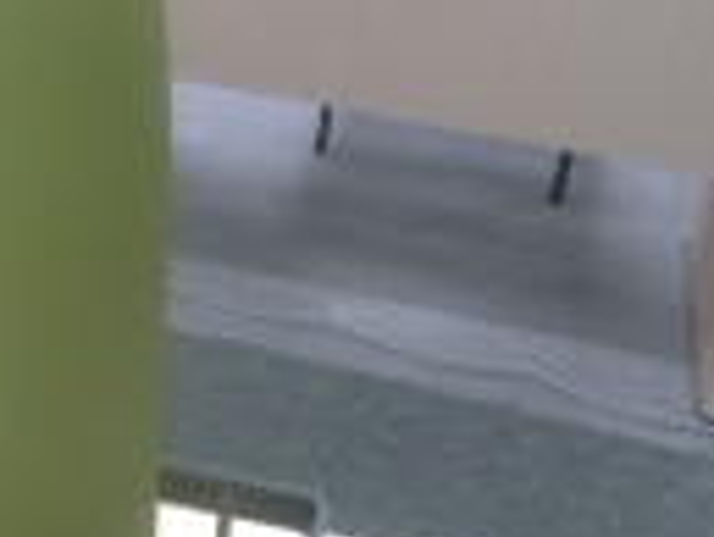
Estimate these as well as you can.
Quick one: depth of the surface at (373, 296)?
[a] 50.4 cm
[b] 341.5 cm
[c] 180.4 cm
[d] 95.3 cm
[c] 180.4 cm
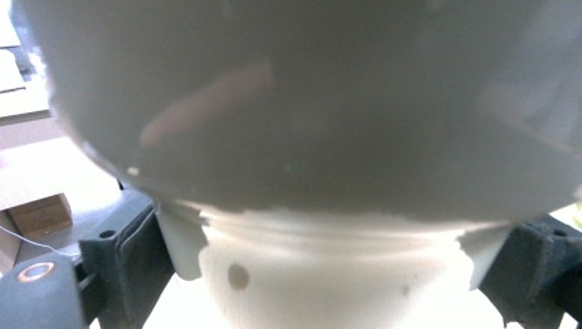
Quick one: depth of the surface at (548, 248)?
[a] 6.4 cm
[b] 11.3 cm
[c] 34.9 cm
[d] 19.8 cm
[a] 6.4 cm
